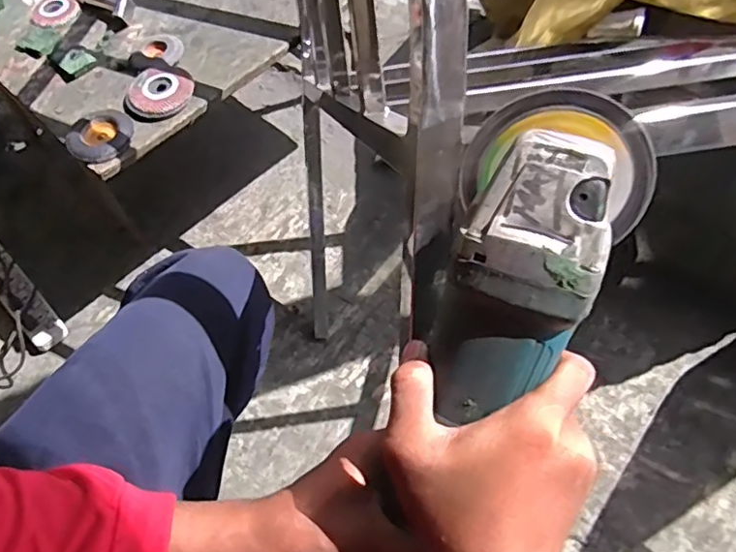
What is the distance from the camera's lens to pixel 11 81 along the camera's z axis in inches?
32.06

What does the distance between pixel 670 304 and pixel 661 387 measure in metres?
0.171

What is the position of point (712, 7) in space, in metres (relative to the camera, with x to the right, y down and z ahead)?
(0.395, -0.319, 0.771)

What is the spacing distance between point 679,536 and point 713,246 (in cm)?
47.1

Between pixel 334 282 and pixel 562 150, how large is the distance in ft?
2.838

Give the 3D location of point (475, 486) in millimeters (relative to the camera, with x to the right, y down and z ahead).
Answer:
(46, 97, 282)

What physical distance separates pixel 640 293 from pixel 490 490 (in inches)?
40.53

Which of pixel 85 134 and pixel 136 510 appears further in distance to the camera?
pixel 85 134

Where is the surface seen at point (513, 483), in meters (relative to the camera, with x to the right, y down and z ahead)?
(0.063, 0.094, 0.281)

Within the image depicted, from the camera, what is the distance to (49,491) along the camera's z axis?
1.042 ft

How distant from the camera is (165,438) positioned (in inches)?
17.04

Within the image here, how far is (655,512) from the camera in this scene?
0.984m

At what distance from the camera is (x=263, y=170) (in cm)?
126.2

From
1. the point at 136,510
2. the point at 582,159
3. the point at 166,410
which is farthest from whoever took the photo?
the point at 166,410

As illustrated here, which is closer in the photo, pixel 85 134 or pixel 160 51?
pixel 85 134

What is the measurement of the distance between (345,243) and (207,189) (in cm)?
33.5

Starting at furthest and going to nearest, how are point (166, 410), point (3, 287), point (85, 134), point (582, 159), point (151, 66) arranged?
1. point (3, 287)
2. point (151, 66)
3. point (85, 134)
4. point (166, 410)
5. point (582, 159)

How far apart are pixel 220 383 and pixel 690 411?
89.2cm

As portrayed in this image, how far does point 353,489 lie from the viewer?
340 millimetres

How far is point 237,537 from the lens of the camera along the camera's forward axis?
1.081 feet

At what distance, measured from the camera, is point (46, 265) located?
3.588ft

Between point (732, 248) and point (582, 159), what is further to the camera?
point (732, 248)

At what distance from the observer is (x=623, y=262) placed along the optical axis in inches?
47.98
